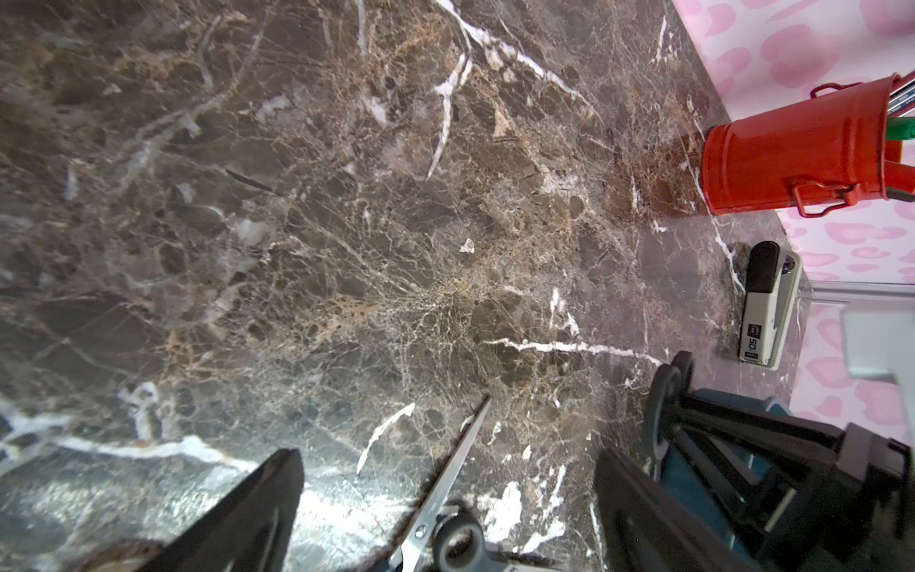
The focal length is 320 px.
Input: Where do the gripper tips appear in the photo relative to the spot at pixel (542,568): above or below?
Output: Above
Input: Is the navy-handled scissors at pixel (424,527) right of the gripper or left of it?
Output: Left
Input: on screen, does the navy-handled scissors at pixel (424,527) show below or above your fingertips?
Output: Below
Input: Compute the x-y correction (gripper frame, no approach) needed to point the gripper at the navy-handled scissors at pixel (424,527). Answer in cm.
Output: Left 1.3 centimeters, down 11.0 centimeters
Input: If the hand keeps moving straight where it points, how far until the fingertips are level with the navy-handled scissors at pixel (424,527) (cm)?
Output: 4.3 centimeters
